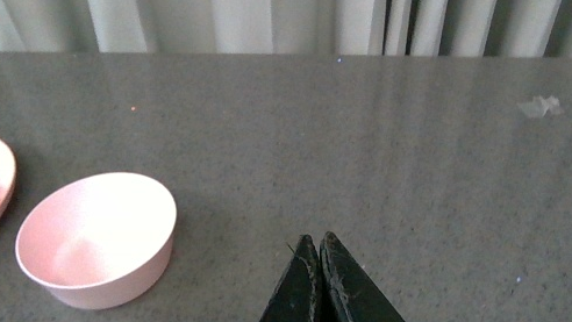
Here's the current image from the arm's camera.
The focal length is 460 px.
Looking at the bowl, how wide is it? 4.7 inches
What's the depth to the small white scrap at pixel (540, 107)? 22.7 inches
